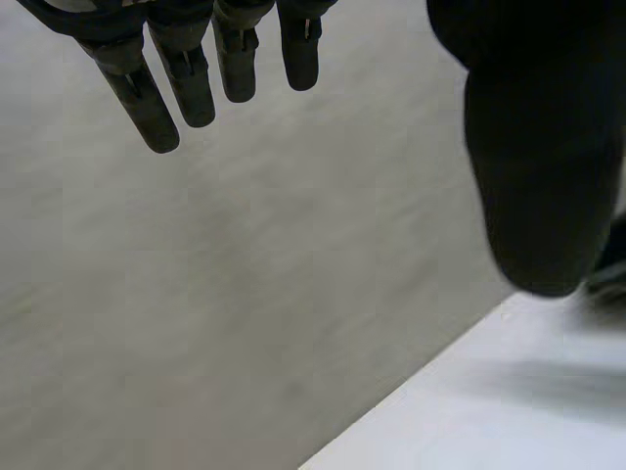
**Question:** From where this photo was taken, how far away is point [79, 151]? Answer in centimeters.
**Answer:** That's 55.8 cm.

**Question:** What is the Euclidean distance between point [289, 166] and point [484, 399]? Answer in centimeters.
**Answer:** It comes to 50.1 cm.

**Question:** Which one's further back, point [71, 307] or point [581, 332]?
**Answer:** It's point [581, 332].

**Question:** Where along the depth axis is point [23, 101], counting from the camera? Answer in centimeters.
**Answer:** The depth is 53.7 cm.

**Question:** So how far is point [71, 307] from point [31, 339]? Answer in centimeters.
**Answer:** 5.7 cm

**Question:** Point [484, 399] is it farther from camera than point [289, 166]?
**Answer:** Nope

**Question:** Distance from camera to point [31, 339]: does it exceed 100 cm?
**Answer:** Nope

